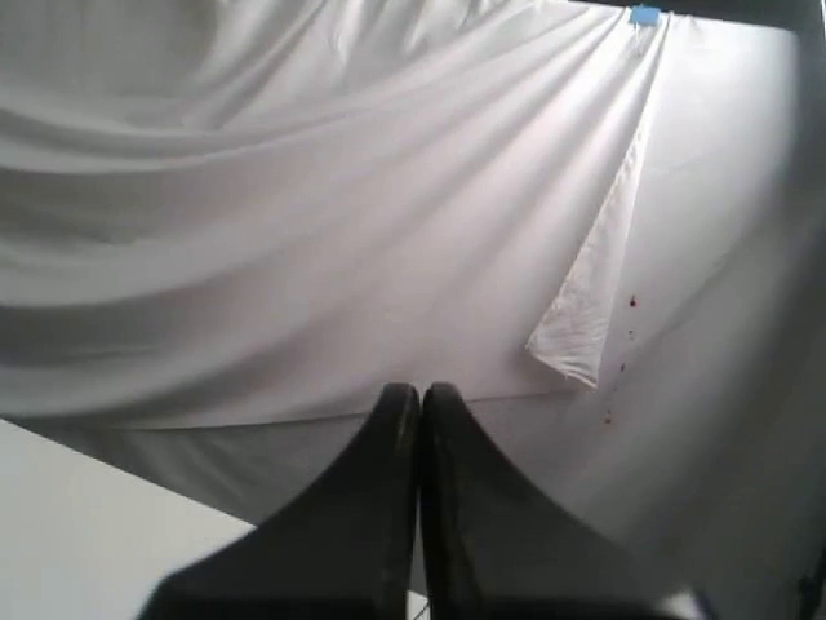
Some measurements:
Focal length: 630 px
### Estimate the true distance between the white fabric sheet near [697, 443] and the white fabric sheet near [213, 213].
1105 millimetres

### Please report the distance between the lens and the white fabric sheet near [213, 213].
1407 millimetres

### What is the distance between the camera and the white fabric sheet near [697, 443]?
1239 millimetres

